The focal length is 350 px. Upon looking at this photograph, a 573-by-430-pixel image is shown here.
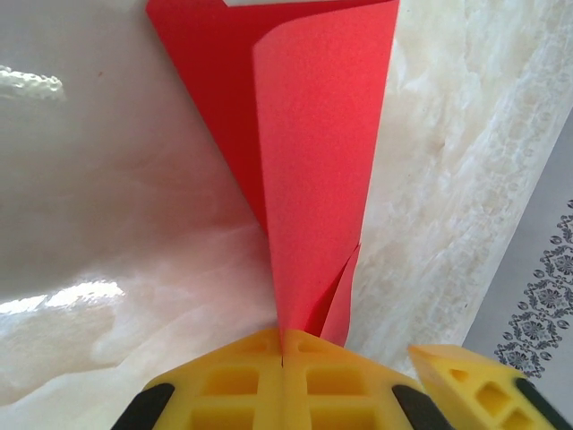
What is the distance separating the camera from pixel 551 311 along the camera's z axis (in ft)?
1.820

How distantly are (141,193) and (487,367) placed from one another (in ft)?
0.440

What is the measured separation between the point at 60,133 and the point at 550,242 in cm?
66.6

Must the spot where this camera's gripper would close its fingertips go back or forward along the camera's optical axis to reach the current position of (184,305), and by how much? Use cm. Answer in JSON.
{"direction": "forward", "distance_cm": 2.6}

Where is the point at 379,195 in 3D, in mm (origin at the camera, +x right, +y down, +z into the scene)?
(52, -12, 186)

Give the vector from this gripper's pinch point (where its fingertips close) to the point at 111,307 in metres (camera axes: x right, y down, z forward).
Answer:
(-0.050, -0.008, 0.007)

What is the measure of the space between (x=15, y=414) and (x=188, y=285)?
5.6cm

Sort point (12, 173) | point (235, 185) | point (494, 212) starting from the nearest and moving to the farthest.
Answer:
point (12, 173), point (235, 185), point (494, 212)

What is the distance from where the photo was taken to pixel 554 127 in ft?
1.427

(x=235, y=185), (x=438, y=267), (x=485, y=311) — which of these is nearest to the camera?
(x=235, y=185)

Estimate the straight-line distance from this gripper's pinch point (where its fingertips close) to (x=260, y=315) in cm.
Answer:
6.0

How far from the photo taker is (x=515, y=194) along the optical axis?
1.377 ft

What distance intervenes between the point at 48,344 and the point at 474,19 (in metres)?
0.235

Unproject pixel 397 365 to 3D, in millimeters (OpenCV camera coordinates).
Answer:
(114, 143, 340)

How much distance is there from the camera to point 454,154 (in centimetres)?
23.7

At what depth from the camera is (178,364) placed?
0.423 ft

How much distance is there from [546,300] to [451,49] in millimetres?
551

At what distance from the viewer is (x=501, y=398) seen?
0.121m

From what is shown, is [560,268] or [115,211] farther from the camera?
[560,268]

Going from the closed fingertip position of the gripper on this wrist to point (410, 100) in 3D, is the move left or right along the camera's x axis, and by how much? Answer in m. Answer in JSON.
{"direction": "right", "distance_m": 0.063}

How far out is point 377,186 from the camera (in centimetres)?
18.1

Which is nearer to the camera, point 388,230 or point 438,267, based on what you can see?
point 388,230

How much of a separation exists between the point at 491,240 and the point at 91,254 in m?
0.446

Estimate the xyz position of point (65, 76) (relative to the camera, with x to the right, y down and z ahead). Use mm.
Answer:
(-45, -29, 73)

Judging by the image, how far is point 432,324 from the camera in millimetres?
377

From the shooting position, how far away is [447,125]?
0.212 meters
